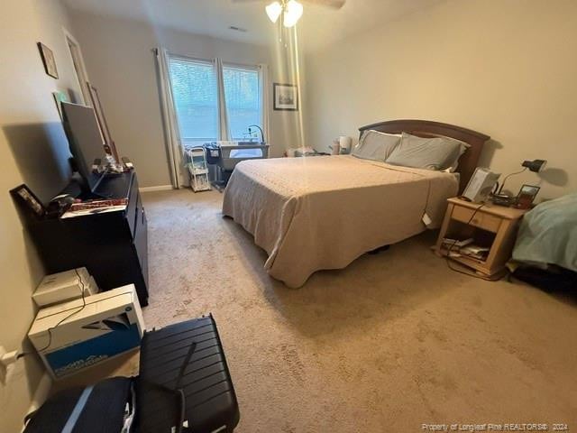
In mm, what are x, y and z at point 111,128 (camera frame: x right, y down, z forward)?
(-2577, -1279, 3514)

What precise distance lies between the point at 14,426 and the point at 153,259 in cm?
127

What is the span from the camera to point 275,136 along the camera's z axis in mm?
4824

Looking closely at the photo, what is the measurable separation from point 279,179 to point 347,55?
9.40ft

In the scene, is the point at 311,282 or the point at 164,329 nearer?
the point at 164,329

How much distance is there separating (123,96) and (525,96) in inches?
183

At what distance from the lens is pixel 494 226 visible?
1816mm

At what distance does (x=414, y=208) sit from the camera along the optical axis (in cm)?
208

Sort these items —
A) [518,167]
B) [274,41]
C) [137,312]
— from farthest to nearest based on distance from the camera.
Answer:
[274,41]
[518,167]
[137,312]

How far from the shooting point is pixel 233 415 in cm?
80

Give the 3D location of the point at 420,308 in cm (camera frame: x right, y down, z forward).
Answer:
(86, 60, 156)

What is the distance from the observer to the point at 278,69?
14.6 ft

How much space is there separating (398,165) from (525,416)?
2.10 meters

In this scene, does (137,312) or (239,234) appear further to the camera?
(239,234)

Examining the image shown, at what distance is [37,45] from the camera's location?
181 centimetres

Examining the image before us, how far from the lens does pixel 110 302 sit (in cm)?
119

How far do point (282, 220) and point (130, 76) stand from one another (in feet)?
11.6

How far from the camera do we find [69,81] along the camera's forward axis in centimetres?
259

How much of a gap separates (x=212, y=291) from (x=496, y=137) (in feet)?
9.26

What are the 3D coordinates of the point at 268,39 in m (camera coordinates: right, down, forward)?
(-0.33, -2.87, 3.91)

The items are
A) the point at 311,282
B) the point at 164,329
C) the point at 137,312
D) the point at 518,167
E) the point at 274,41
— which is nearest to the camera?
the point at 164,329

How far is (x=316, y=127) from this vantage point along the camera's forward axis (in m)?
4.63
